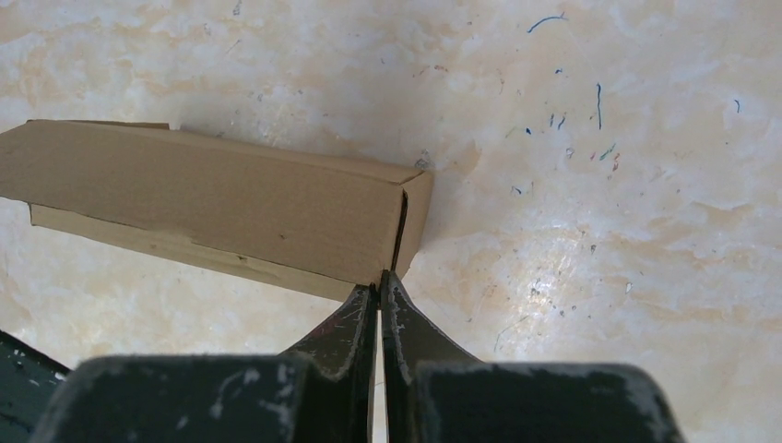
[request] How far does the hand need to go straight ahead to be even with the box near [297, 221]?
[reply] 0.4 in
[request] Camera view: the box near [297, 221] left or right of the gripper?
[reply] left
